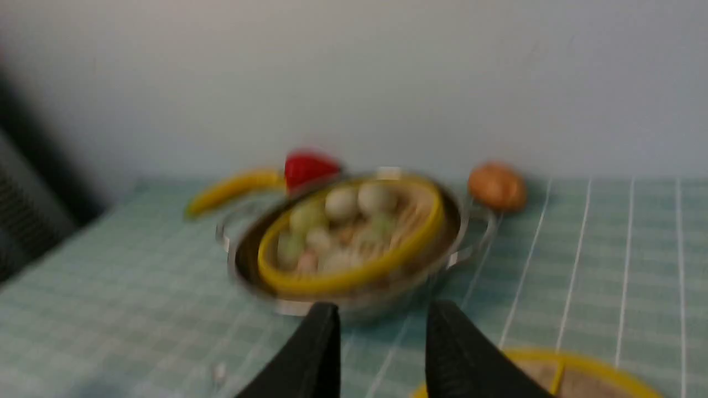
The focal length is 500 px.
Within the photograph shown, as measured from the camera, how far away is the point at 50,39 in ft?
2.876

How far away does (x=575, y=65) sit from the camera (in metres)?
0.547

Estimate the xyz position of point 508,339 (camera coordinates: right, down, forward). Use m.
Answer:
(0.138, 0.127, 0.484)

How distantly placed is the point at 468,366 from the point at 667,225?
553 mm

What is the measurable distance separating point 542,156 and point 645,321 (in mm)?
242

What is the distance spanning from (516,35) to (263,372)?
1.792ft

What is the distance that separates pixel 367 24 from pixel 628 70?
297mm

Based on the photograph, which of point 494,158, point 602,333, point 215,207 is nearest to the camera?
point 602,333

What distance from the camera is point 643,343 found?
439mm

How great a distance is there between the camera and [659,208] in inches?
22.49

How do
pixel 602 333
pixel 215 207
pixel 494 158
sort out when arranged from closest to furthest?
pixel 602 333 → pixel 494 158 → pixel 215 207

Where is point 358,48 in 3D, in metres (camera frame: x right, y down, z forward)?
(-0.007, -0.204, 0.639)

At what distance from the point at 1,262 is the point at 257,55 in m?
0.739

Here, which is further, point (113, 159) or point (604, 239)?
point (113, 159)

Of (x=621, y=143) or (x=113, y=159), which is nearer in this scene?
(x=621, y=143)

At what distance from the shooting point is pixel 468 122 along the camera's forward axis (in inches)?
25.22

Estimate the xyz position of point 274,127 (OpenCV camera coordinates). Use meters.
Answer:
(-0.141, -0.126, 0.787)

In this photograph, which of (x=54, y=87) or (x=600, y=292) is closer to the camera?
(x=600, y=292)

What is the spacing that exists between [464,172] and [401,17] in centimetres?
22.3

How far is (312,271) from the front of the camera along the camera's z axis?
1.686 feet

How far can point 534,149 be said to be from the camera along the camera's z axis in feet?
2.058

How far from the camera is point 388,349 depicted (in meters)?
0.502

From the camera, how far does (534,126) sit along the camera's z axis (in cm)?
61.0
